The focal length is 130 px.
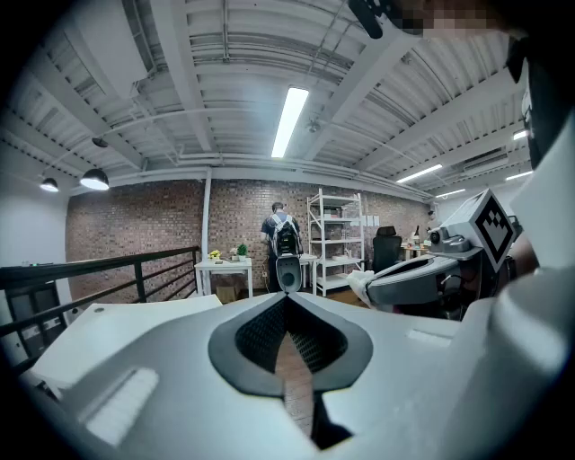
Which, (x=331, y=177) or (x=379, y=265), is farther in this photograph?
(x=331, y=177)

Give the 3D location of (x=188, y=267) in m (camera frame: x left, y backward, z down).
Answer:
(1.953, -2.276, 0.763)

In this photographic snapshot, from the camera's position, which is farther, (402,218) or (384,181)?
(402,218)

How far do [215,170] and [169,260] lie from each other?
206.3 cm

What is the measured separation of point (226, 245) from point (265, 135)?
87.65 inches

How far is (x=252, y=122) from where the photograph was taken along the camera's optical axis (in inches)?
73.47

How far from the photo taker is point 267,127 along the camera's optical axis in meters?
2.003

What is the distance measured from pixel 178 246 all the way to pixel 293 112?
2.911 meters

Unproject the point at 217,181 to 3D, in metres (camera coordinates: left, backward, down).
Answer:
(1.437, -2.548, -0.965)

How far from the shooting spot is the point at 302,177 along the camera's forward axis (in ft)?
9.957

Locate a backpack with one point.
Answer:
[284, 236]

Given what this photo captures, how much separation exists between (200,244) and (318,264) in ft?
8.217

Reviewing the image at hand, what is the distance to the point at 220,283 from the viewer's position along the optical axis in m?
2.384

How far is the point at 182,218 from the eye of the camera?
7.566 feet

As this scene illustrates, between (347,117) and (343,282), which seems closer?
(347,117)

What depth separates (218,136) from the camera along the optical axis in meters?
2.050

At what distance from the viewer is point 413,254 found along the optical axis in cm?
271.7

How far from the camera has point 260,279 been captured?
2633 millimetres
